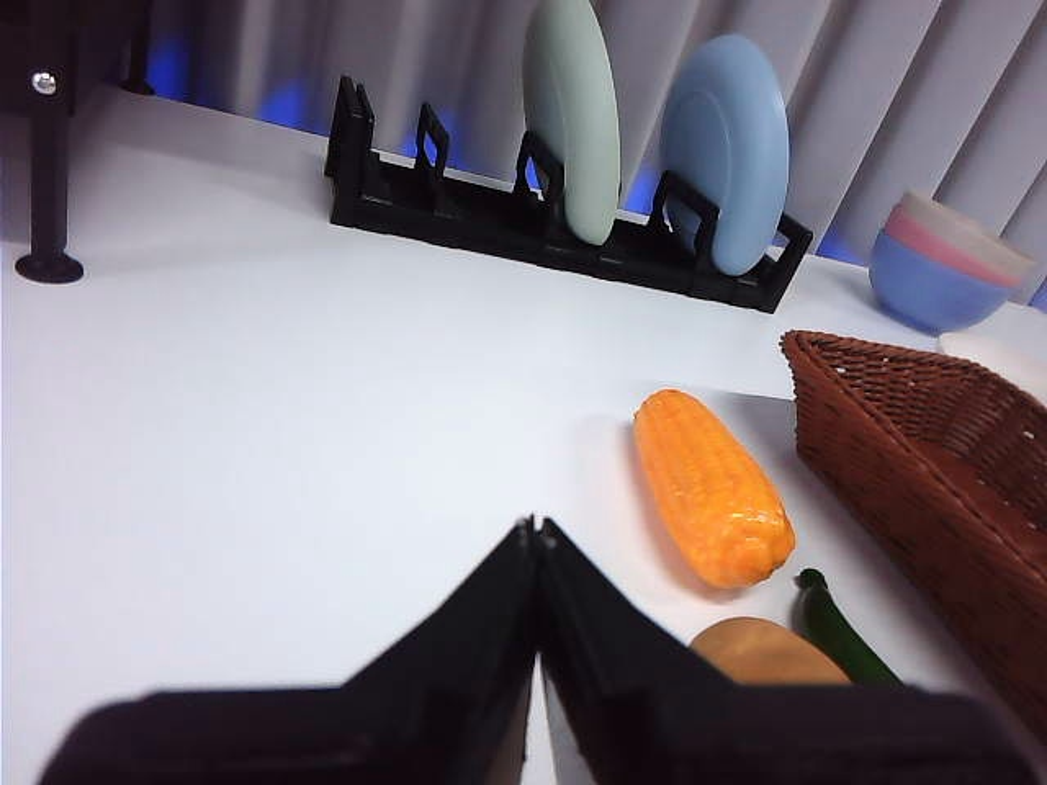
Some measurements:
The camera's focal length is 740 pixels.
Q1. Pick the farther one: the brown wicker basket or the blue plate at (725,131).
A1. the blue plate

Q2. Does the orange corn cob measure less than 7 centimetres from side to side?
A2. yep

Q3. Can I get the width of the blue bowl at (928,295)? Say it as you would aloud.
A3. seven centimetres

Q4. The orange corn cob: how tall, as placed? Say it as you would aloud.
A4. five centimetres

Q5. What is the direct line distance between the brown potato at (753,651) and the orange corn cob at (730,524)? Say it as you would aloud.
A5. eight centimetres

